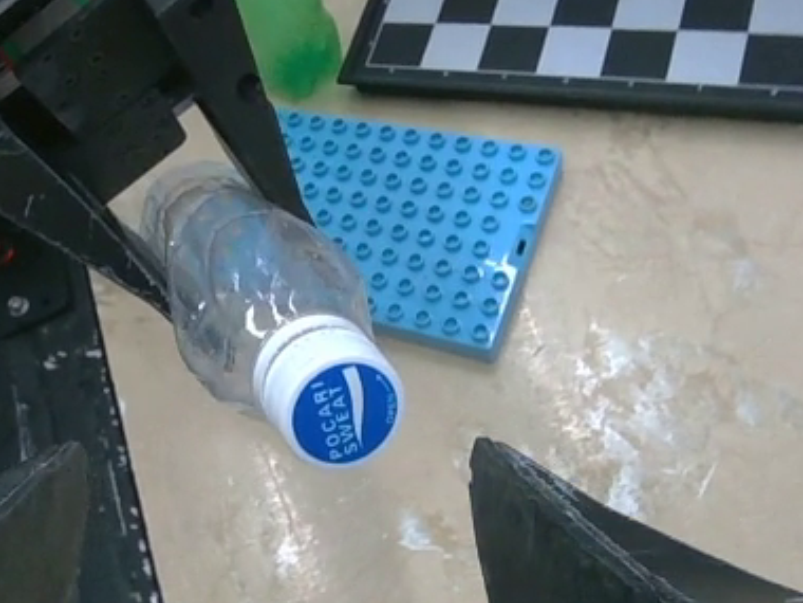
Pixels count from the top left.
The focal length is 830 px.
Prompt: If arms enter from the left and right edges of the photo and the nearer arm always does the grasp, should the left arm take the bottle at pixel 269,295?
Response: yes

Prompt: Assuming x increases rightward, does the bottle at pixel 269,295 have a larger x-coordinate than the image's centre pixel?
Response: no

